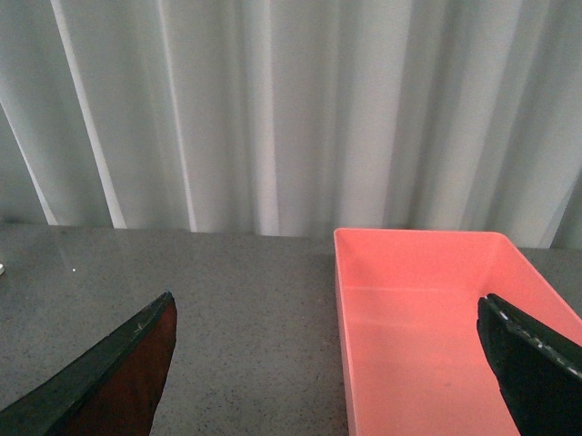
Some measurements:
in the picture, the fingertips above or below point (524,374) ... above
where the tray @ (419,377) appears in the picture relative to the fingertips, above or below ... below
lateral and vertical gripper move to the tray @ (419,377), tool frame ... right 140 mm / down 295 mm
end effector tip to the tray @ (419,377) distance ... 381 mm
